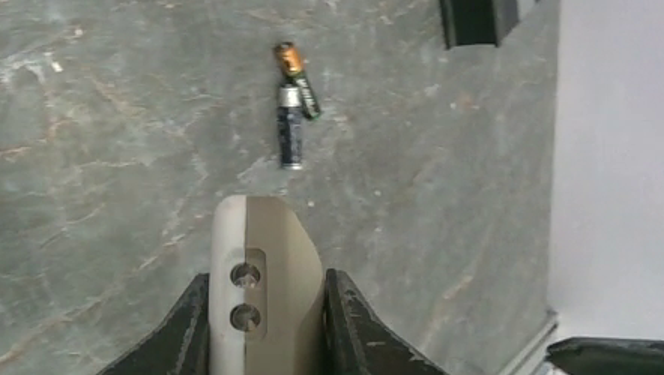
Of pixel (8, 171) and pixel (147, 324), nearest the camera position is pixel (8, 171).
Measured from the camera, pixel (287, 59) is 315mm away.
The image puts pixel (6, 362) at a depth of 210mm.
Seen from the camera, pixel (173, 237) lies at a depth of 270mm.
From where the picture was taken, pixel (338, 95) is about 366mm away.
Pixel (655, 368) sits 228mm from the camera.
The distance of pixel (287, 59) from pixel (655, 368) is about 201mm.
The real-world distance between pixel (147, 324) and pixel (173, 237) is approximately 38mm.
